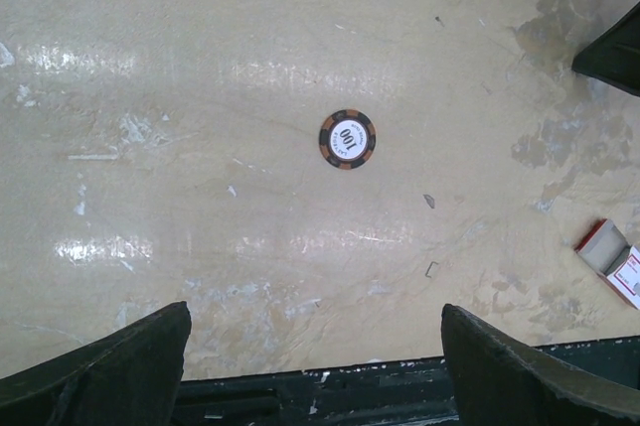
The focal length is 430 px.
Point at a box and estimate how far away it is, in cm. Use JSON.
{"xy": [614, 258], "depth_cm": 40.4}
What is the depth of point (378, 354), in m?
0.359
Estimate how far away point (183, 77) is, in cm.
24.9
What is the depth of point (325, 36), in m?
0.266
